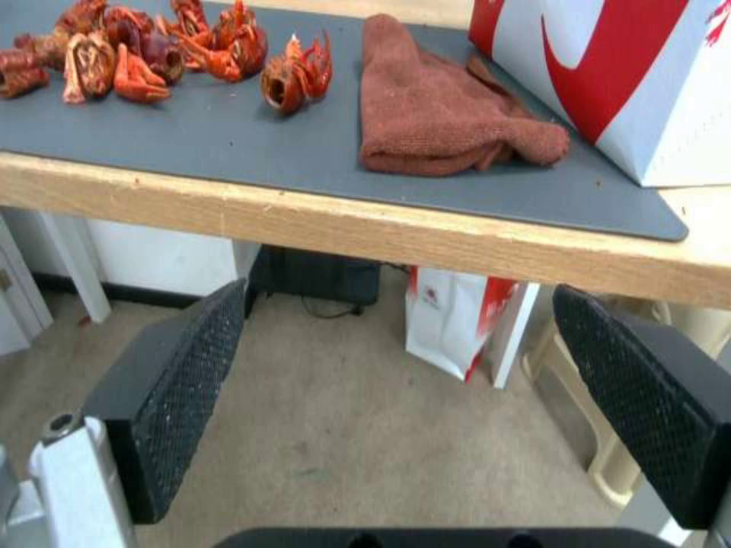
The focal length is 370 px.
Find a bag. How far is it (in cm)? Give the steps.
Pixel: (455, 309)
Edges: (407, 292), (491, 332)
Span in pixels = √((491 - 407)² + (332 - 292)²) = 93 px
Real span ≈ 24.5 cm
Depth = focal length · real span / span in pixels = 370 · 24.5 / 93 = 97.5 cm
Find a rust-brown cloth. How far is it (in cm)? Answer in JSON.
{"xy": [438, 119], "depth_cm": 22.5}
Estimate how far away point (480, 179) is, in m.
0.231
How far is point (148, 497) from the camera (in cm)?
7.3
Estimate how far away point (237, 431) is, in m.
0.929
